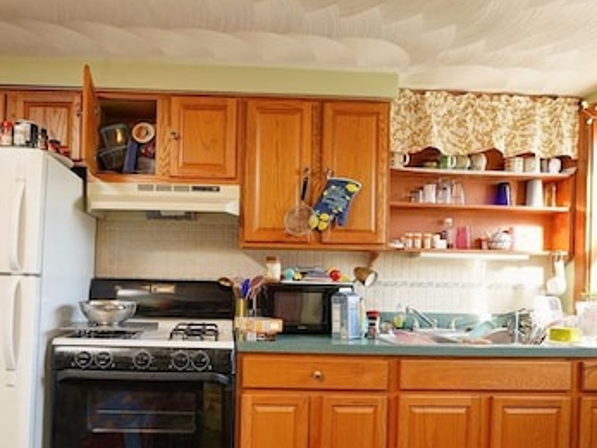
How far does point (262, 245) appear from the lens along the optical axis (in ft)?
8.05

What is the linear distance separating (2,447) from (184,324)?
0.97 metres

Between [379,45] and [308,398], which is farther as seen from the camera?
[379,45]

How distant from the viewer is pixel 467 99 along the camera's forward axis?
2889mm

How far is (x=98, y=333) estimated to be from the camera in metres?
1.92

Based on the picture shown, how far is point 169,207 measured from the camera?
2.27 metres

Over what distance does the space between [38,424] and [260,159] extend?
1.68 metres

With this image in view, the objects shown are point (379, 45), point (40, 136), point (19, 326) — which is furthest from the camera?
point (379, 45)

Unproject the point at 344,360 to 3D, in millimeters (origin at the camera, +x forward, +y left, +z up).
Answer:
(2046, -205, -645)

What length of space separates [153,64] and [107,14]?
0.41 metres

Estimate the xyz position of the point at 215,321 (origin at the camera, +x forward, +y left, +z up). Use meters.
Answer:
(2.51, 0.49, -0.58)

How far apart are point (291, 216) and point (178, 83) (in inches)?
36.9

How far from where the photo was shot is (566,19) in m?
2.21

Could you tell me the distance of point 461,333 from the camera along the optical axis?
273 cm

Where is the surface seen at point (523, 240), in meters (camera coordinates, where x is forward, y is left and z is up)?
(3.01, -1.39, -0.13)

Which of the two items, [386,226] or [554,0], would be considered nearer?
[554,0]

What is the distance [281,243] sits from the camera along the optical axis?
2446 mm

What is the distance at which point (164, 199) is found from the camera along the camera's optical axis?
2.27m

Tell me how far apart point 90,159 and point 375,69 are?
1585mm

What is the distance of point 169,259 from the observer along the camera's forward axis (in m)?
2.62

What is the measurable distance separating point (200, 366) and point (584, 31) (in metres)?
2.28

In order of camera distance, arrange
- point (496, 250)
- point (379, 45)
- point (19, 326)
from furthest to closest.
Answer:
point (496, 250) → point (379, 45) → point (19, 326)

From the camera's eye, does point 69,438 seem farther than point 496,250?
No
